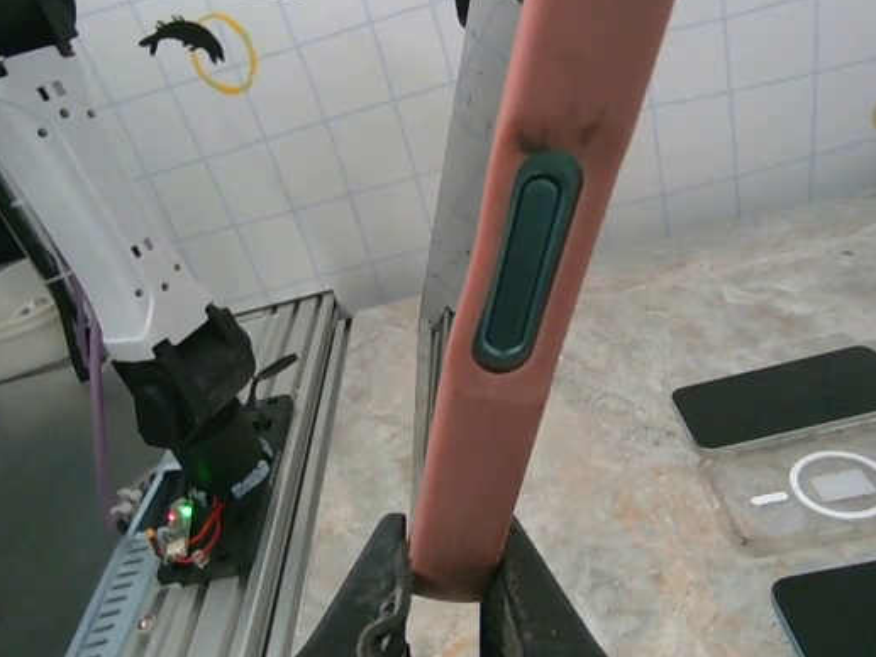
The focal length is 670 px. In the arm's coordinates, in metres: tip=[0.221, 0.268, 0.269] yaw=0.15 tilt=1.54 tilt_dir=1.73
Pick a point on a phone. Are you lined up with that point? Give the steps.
Phone: at (848, 385)
Going straight down, the gripper lands: below the picture
Gap right in the picture ≈ 0.222 m
Gap up in the picture ≈ 0.306 m
Picture right, in the arm's axes = (cos(yaw), sin(yaw)) = (cos(0.15), sin(0.15)) = (0.989, 0.149)
Picture up, in the arm's axes = (-sin(yaw), cos(yaw)) = (-0.149, 0.989)
Move = gap right · picture right + gap up · picture up = 0.222 · (0.989, 0.149) + 0.306 · (-0.149, 0.989) = (0.174, 0.336) m
Goal = tip + move = (0.221, 0.268) + (0.174, 0.336) = (0.395, 0.604) m
Distance to move = √(0.174² + 0.336²) = 0.378 m
Lined up (within 0.02 m)? 0.378 ≥ 0.02, so no
